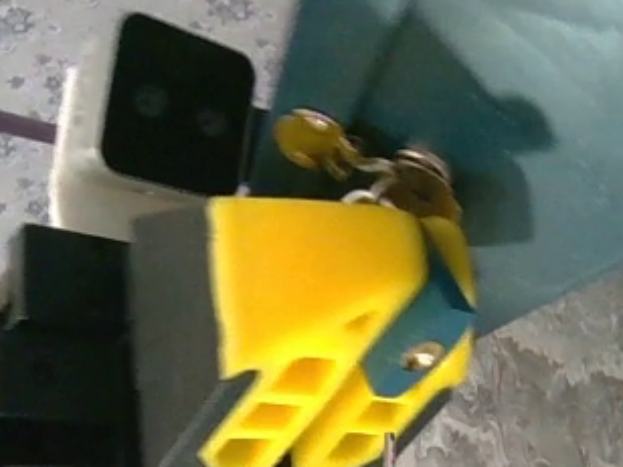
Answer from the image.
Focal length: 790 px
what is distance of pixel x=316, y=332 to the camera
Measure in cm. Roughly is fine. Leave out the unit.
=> 13
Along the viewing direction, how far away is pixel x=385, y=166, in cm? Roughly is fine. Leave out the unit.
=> 15
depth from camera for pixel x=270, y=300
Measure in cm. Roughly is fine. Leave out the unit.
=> 14
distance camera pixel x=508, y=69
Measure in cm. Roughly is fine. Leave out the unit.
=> 11
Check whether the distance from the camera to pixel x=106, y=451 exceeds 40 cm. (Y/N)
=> N
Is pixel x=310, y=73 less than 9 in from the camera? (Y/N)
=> Y
